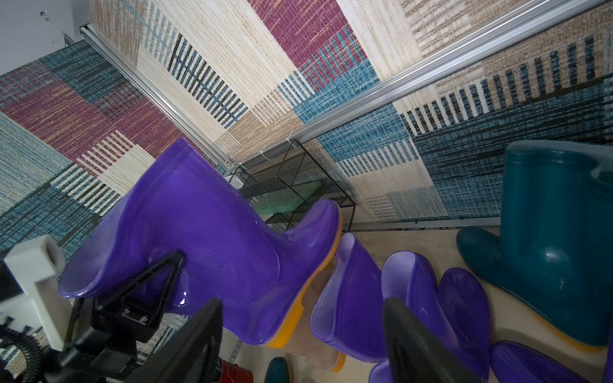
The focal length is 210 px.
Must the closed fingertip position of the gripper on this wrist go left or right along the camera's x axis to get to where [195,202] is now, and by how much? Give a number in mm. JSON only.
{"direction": "left", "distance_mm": 128}

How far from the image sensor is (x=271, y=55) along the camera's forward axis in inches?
17.88

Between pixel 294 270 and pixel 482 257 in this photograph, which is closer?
pixel 294 270

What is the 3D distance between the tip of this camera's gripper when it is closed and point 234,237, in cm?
20.1

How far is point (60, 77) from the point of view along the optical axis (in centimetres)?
58.4

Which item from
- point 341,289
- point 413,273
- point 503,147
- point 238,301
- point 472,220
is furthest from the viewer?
point 472,220

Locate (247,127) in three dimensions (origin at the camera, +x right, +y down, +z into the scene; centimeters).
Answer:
(-16.9, -17.7, 66.3)

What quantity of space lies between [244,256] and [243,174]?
0.544 m

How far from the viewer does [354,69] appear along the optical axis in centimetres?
41.5

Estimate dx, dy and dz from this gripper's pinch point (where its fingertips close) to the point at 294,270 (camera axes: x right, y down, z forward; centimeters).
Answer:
(-1.3, 5.8, 21.4)

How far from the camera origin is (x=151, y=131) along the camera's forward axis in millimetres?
713

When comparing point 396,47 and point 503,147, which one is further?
point 503,147

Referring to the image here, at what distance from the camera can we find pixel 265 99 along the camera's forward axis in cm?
55.0

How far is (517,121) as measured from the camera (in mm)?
372

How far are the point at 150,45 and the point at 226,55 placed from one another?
25.5 centimetres

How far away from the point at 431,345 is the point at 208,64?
2.109ft

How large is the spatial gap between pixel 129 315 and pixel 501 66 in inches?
22.66

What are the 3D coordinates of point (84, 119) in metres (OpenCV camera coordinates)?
(-0.616, -0.184, 0.606)

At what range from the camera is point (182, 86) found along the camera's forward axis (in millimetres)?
639

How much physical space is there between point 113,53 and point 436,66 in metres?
0.871

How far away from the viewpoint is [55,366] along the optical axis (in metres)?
0.191

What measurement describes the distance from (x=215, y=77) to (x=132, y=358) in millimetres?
555

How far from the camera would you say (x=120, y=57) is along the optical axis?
660mm

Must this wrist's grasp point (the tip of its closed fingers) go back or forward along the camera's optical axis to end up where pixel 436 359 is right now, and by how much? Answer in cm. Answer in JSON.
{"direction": "back", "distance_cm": 3.3}

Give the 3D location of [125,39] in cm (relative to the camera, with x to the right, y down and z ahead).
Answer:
(-49.1, -38.8, 59.5)

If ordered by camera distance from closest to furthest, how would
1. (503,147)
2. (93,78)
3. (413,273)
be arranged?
(413,273)
(503,147)
(93,78)
